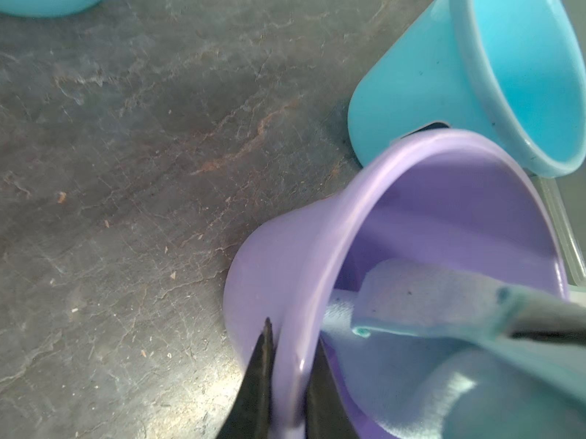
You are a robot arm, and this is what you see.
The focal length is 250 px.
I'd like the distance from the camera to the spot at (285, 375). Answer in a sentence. It's about 6.9 cm away.
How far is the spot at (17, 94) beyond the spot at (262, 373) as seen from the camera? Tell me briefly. About 13.3 cm.
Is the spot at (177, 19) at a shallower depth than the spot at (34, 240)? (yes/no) no
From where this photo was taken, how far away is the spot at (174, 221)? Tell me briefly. Maybe 24.3 cm.
